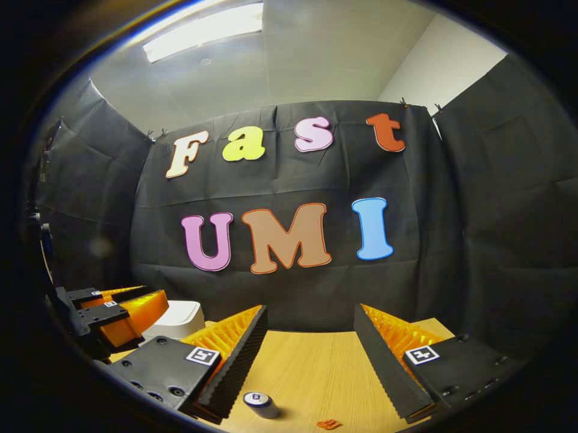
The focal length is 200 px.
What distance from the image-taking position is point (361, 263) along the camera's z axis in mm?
737

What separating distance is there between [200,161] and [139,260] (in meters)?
0.737

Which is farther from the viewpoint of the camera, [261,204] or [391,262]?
[261,204]

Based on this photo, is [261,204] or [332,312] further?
[261,204]

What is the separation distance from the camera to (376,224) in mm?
759

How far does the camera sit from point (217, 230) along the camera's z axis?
0.876 m

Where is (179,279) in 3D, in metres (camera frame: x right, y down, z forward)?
(-0.563, 0.339, 0.839)

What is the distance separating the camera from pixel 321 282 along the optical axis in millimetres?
754

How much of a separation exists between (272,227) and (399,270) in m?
0.574

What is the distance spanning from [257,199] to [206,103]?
2.017 meters

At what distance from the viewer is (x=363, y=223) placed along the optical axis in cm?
76.9

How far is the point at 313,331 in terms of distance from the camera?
2.372 feet

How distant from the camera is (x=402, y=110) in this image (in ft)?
2.960

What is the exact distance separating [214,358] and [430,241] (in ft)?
2.972

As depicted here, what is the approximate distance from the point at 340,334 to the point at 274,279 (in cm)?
39.2

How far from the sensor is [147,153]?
43.10 inches

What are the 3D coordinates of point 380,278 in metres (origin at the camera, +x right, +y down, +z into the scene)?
(0.374, 0.282, 0.708)

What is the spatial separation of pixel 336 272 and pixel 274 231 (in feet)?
1.051

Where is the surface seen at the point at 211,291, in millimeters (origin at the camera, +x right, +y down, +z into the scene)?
(-383, 397, 834)

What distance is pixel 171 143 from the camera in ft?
3.477
